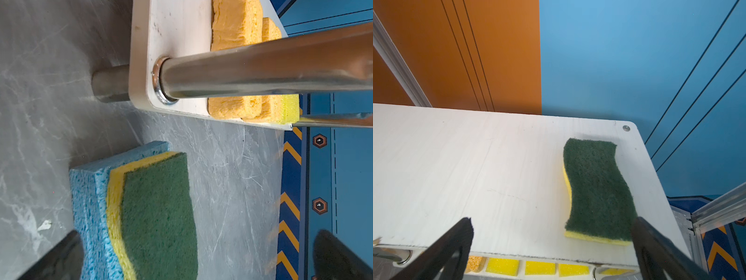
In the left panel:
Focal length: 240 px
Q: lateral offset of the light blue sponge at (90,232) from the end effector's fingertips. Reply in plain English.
For the fingers to line up with the light blue sponge at (90,232), the hand should shift 7.2cm left.

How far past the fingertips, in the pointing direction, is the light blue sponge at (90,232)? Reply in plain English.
The forward offset of the light blue sponge at (90,232) from the gripper's fingertips along the approach axis is 4.9cm.

